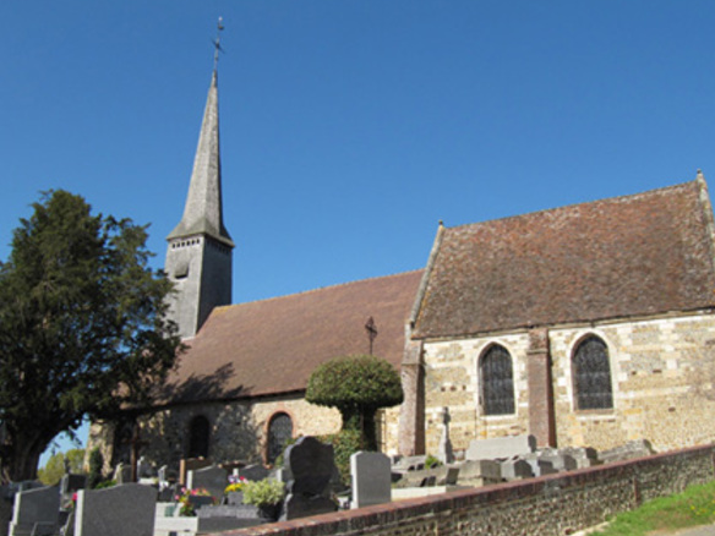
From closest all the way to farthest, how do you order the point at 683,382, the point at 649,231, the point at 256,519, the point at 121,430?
the point at 256,519 < the point at 683,382 < the point at 649,231 < the point at 121,430

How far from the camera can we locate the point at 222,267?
34061mm

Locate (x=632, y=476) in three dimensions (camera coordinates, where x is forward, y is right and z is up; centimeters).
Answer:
(1229, 483, -367)

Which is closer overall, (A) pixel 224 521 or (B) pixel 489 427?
(A) pixel 224 521

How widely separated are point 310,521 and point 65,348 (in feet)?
62.7

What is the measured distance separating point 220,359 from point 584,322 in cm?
1434

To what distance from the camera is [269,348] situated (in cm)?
2693

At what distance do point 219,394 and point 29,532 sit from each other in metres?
14.5

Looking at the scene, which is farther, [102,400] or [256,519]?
[102,400]

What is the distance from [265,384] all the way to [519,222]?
35.8ft

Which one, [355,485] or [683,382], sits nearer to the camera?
[355,485]

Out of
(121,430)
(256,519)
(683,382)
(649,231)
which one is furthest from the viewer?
(121,430)

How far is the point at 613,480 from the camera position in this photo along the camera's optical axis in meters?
11.7

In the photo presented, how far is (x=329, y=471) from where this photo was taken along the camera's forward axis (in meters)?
9.82

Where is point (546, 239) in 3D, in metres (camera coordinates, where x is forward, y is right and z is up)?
(24.42, 6.56, 0.99)

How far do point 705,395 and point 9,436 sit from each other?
21368 mm

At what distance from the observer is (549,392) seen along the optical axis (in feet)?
65.9

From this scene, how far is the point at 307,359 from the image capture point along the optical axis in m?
24.7

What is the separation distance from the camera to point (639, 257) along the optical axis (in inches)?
855

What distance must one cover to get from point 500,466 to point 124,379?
563 inches

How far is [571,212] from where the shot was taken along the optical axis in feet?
82.7

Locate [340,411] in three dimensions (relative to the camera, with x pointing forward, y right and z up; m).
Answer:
(20.23, -0.48, -4.15)

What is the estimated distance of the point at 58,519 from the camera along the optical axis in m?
11.5
